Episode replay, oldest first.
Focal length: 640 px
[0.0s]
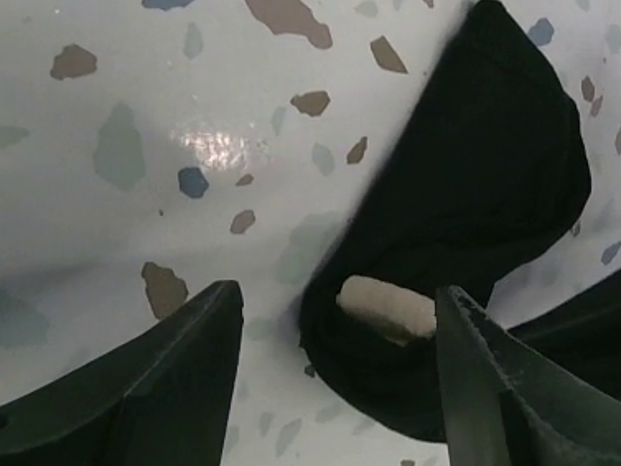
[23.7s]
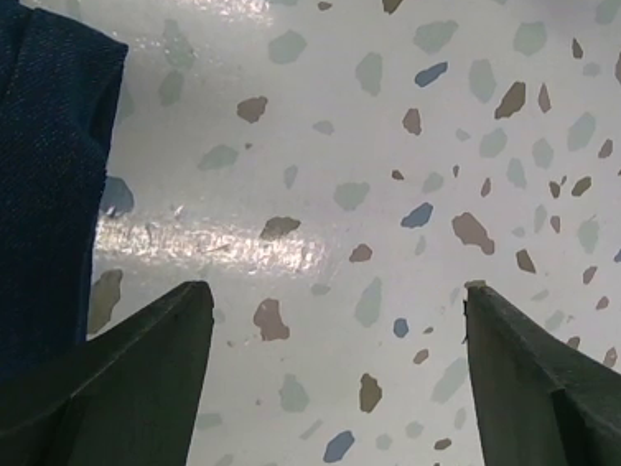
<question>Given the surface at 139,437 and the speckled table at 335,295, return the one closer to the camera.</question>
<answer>The surface at 139,437.</answer>
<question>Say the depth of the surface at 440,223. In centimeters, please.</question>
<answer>26.8 cm.</answer>
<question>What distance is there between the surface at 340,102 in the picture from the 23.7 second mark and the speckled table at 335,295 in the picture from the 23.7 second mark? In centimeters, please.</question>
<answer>7.5 cm.</answer>
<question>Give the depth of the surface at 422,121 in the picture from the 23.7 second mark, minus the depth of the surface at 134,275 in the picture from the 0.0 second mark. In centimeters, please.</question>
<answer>7.6 cm.</answer>
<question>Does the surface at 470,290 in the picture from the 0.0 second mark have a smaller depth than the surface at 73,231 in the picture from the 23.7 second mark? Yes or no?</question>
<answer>No.</answer>
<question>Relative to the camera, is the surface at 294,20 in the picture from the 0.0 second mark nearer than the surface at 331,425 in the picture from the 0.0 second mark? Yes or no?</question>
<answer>Yes.</answer>
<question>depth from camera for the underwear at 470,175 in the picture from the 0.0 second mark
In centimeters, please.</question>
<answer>22.6 cm.</answer>
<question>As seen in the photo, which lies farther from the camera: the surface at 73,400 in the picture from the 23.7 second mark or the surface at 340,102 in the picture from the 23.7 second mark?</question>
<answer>The surface at 340,102 in the picture from the 23.7 second mark.</answer>
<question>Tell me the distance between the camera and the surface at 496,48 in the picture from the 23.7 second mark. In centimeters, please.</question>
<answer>25.5 cm.</answer>
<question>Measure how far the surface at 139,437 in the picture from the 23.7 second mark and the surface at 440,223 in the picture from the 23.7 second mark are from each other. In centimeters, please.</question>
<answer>18.6 cm.</answer>
